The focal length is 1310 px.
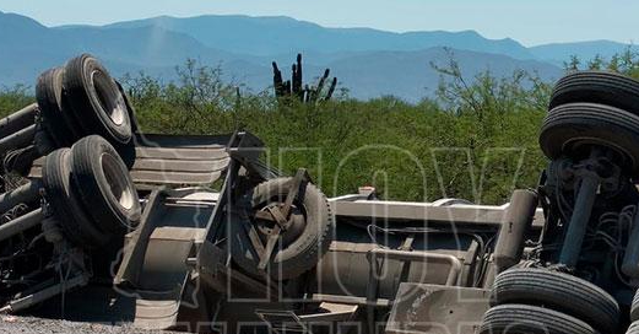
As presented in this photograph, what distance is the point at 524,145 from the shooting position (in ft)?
58.3

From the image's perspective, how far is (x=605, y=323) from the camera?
8867 millimetres

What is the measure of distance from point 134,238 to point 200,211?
66 cm

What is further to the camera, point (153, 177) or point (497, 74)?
point (497, 74)

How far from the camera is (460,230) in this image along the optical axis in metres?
11.2

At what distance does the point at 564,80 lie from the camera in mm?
9931

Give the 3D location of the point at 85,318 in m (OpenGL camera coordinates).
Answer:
(-2.08, -1.35, -11.66)

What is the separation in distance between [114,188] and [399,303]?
3130mm

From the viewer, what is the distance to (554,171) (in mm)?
9856

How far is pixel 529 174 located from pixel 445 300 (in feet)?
24.1

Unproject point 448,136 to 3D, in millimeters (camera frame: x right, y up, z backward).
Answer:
(1878, 438, -19109)

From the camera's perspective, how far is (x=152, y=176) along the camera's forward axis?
12863mm

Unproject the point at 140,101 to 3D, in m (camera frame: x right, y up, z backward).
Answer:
(-3.82, 1.40, -28.10)

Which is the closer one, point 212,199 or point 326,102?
point 212,199

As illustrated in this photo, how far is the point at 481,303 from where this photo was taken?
988cm

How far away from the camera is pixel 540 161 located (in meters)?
17.3

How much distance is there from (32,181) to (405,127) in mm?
12202

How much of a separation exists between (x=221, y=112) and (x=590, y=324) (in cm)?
1837

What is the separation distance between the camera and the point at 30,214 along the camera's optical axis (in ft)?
38.4

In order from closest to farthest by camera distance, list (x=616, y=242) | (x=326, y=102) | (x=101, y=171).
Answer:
1. (x=616, y=242)
2. (x=101, y=171)
3. (x=326, y=102)

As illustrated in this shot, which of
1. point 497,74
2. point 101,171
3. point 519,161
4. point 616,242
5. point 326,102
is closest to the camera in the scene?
point 616,242

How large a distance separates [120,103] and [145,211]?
179 cm

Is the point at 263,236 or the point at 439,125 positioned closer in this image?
the point at 263,236
